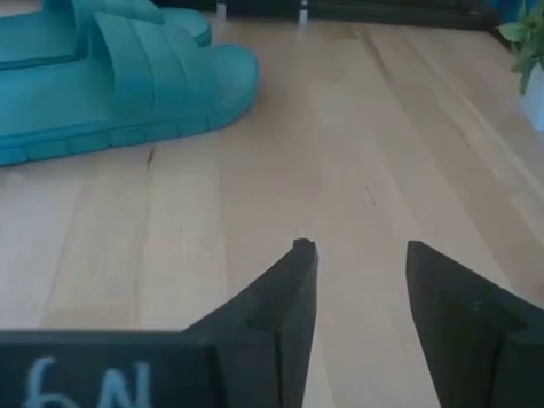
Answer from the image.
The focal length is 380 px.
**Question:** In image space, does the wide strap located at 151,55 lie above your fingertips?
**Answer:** Yes.

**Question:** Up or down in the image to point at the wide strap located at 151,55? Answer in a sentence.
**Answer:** Go up to aim at the wide strap located at 151,55.

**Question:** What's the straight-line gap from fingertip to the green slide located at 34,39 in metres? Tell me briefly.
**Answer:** Close to 0.373 meters.

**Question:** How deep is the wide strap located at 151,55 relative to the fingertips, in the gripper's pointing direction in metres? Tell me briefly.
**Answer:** 0.203 meters forward.

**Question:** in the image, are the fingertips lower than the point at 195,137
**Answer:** Yes.

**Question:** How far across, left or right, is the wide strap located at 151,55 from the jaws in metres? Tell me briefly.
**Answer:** 0.140 meters to the left, more or less.

